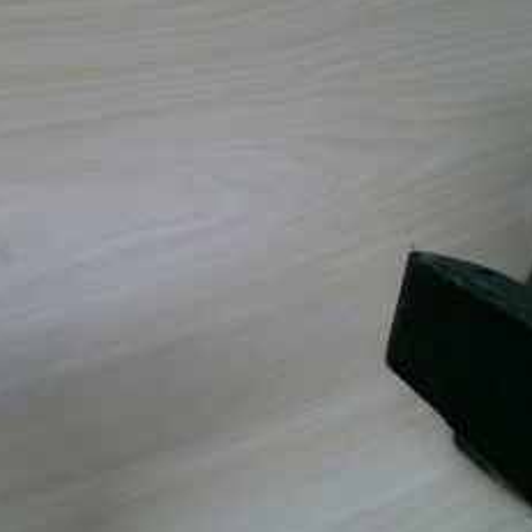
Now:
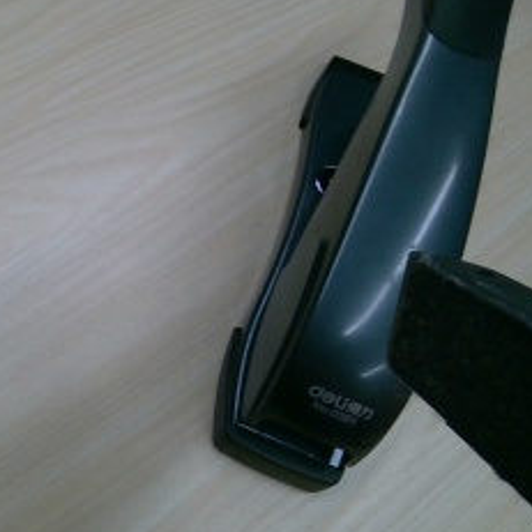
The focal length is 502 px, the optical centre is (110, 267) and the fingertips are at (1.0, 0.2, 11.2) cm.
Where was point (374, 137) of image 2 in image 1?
out of view
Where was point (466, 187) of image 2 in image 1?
out of view
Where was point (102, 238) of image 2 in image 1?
[361, 214]
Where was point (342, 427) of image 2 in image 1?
out of view
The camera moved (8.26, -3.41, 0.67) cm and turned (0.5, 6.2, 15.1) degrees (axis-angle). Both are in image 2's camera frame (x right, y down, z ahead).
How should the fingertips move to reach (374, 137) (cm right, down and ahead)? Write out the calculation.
Same point in image 1: out of view, so can't triangulate
Estimated depth ≈ 17.3 cm
Right of the camera = (x - centre x) * depth / focal length = (374 - 110) * 17.3 / 502 = 9.1 cm
Down from the camera = (y - centre y) * depth / focal length = (137 - 267) * 17.3 / 502 = -4.5 cm
From the fingertips = (right, down, depth) - fingertips = (9.1, -4.5, 17.3) - (1.0, 0.2, 11.2) = (8.1, -4.7, 6.1) cm
If I closed now, would that point be between the fingertips? no
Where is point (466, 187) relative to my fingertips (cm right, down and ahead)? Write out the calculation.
Same point in image 1: out of view, so can't triangulate
Estimated depth ≈ 16.4 cm
Right of the camera ≈ 11.8 cm
Down from the camera ≈ -2.6 cm
From the fingertips = (right, down, depth) - fingertips = (11.8, -2.6, 16.4) - (1.0, 0.2, 11.2) = (10.8, -2.8, 5.2) cm
If I closed now, would that point be between the fingertips? no
